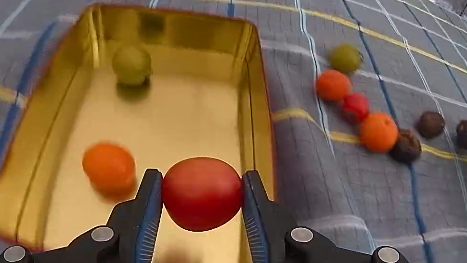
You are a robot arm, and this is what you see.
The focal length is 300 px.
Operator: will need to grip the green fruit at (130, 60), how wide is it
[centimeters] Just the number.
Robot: 4
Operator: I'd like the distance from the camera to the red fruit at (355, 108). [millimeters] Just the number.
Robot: 267
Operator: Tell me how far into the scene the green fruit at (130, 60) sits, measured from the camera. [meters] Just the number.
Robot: 0.26
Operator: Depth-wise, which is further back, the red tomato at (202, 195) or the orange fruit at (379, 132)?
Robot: orange fruit
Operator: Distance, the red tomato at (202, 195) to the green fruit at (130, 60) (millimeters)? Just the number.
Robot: 180
